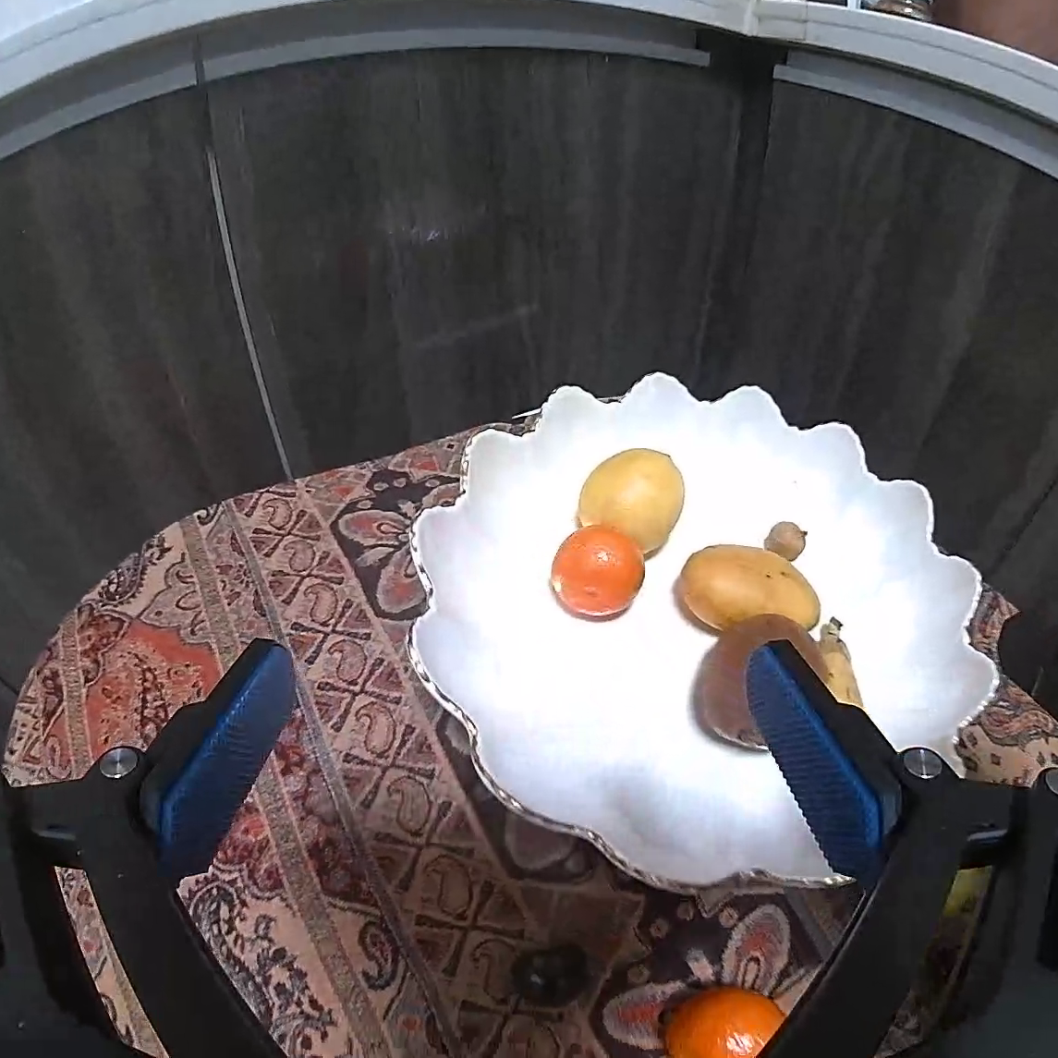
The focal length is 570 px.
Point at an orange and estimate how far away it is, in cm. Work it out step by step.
Location: (596, 567)
Edge pixels: (576, 614), (617, 531)
Apparent size = sqrt((617 - 576)**2 + (614 - 531)**2) = 93 px
True size ~ 4.5 cm
Depth = focal length * true size / apparent size = 570 * 4.5 / 93 = 27.6 cm
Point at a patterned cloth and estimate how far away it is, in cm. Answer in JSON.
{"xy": [370, 897], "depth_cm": 18.3}
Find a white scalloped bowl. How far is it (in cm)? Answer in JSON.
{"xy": [575, 713], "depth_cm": 24.4}
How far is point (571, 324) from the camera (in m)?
0.490
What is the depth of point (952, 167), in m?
0.266
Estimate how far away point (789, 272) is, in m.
0.448
